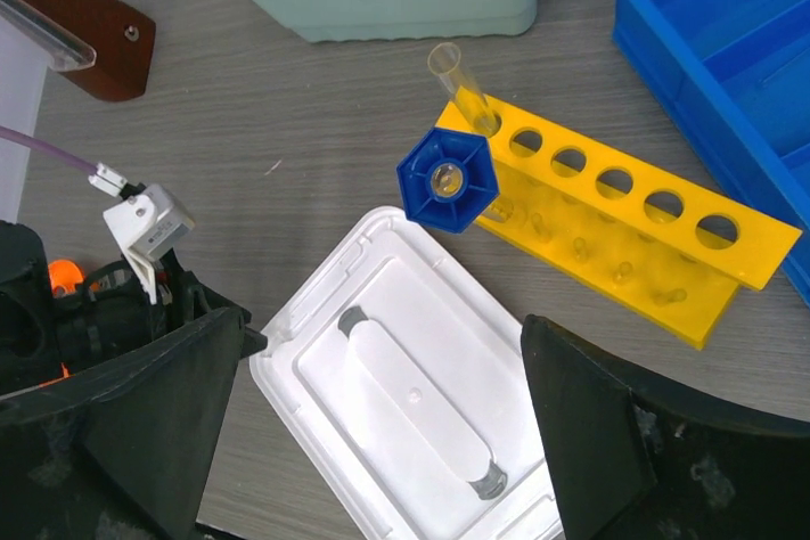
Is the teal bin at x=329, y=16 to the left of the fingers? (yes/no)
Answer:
yes
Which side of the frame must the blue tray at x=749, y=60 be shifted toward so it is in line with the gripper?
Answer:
left
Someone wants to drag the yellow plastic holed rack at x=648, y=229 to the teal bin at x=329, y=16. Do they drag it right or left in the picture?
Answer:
left
